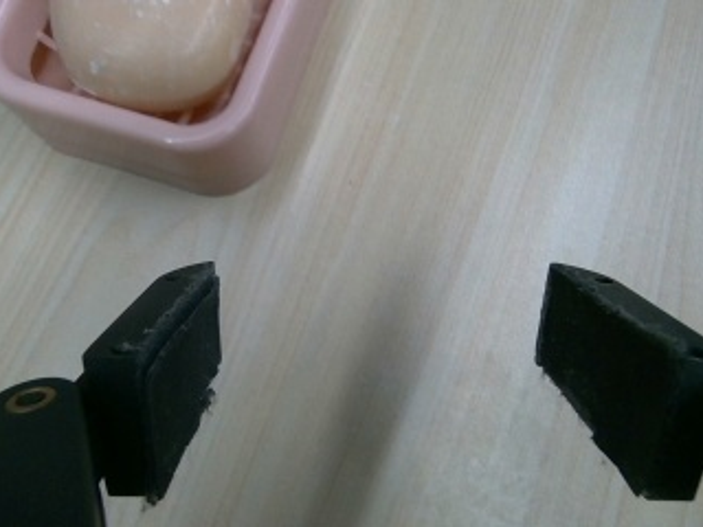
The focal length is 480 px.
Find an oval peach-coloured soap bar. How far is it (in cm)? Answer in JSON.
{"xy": [148, 51], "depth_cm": 12.5}
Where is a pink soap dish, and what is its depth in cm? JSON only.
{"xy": [203, 148], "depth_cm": 12.9}
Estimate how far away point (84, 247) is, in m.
0.154
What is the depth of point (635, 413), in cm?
7.3
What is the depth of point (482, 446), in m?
0.146
